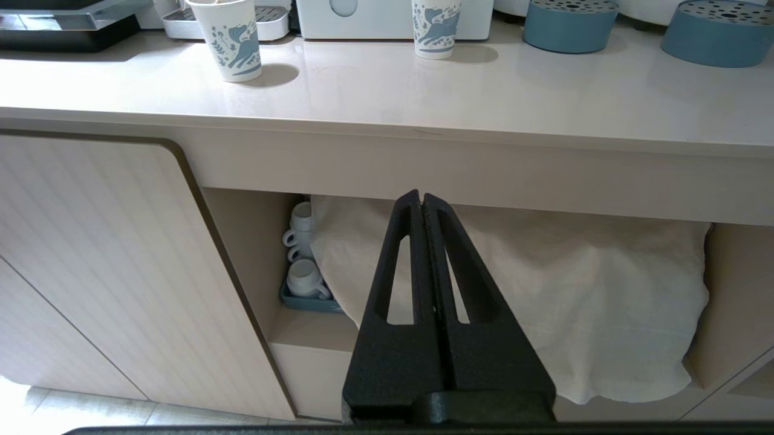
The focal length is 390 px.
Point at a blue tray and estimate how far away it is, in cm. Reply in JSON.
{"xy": [305, 304], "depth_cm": 80.7}
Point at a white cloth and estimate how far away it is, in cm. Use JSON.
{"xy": [597, 275], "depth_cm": 65.2}
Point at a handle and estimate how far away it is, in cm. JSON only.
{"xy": [288, 239], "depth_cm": 81.0}
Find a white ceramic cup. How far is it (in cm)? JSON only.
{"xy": [230, 56], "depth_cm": 46.2}
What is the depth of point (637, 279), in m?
0.656
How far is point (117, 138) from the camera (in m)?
0.462
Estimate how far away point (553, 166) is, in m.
0.413
